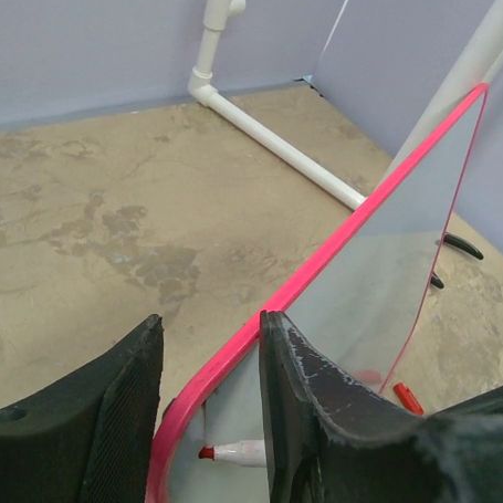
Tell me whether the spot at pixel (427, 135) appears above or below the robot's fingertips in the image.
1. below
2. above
2.
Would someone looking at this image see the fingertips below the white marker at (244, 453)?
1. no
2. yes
1.
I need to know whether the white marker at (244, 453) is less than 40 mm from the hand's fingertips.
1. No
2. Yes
1.
